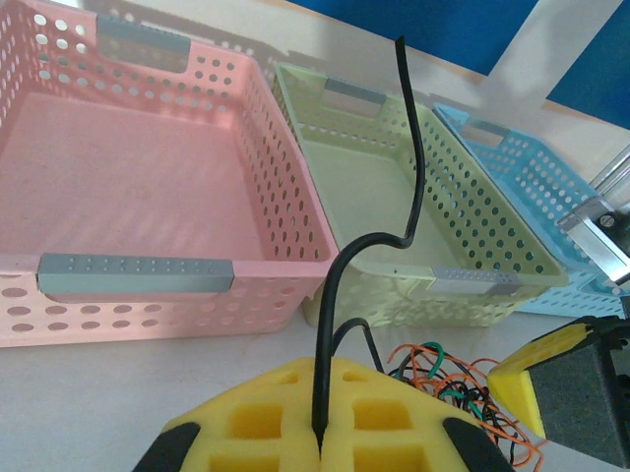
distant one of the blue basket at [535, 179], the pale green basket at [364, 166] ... The blue basket
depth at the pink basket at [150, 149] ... 36 cm
